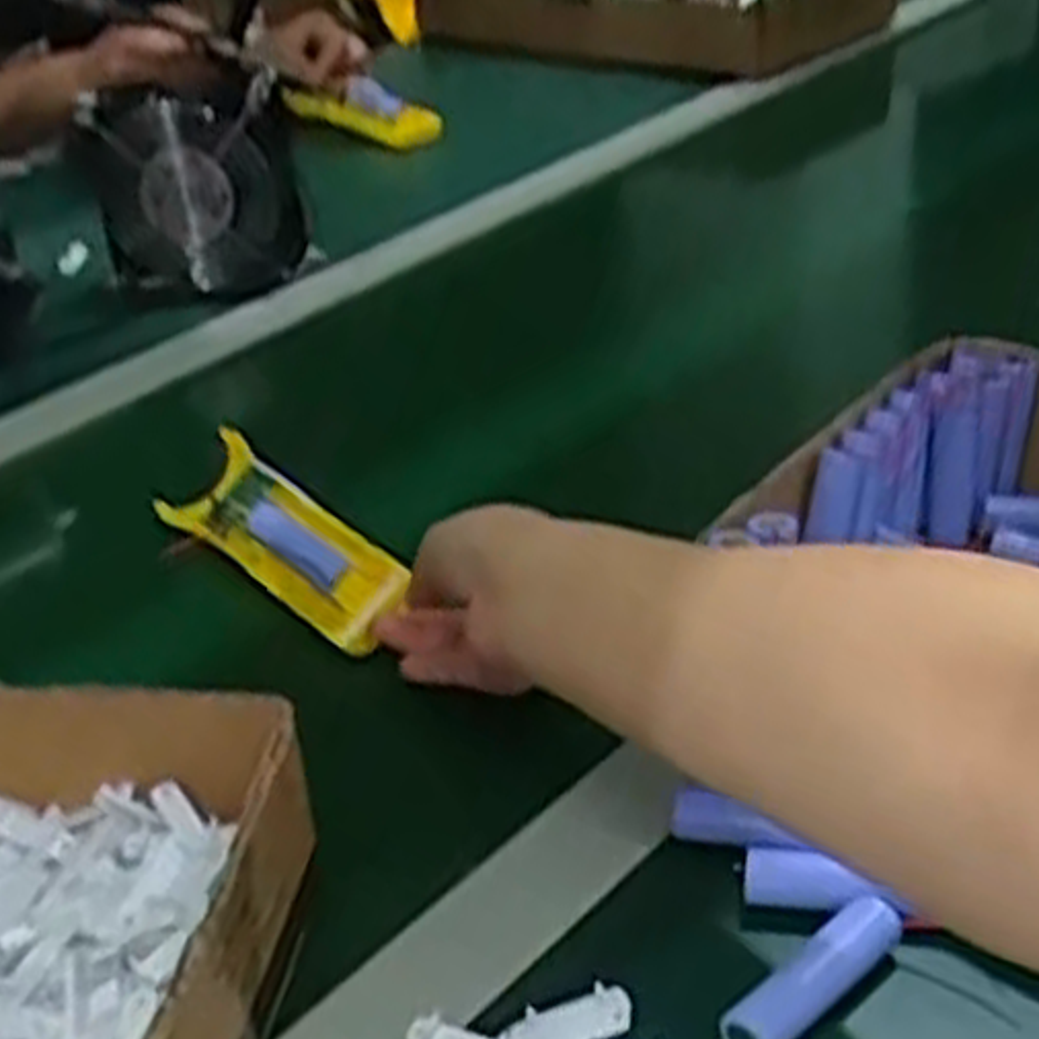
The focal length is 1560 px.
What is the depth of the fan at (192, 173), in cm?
98.7
